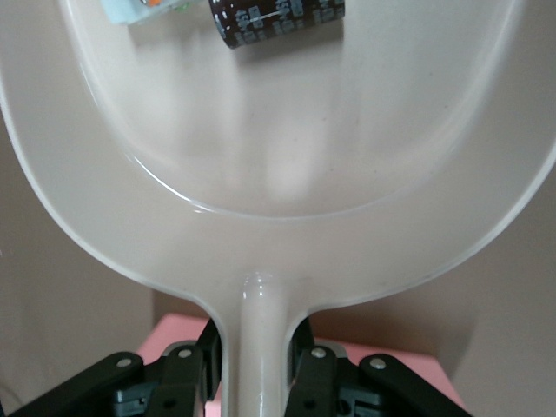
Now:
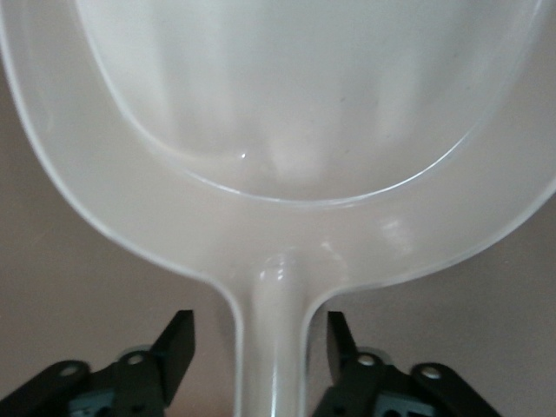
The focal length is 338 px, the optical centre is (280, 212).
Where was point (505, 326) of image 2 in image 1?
hidden
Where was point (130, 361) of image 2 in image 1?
on the gripper
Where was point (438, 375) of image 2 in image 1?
on the gripper
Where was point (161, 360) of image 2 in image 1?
on the gripper
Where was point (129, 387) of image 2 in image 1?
on the gripper
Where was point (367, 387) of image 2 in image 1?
on the gripper
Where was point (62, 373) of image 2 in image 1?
on the gripper
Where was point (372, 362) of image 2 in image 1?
on the gripper
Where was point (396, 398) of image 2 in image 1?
on the gripper
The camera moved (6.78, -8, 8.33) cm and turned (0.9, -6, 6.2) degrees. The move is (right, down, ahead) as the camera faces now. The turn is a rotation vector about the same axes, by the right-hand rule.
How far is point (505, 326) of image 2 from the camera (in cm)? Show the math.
In image 1: hidden, so can't triangulate
Depth ≈ 19.4 cm
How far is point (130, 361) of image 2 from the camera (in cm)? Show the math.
In image 1: it moves with the camera, so can't triangulate
Depth ≈ 11.1 cm
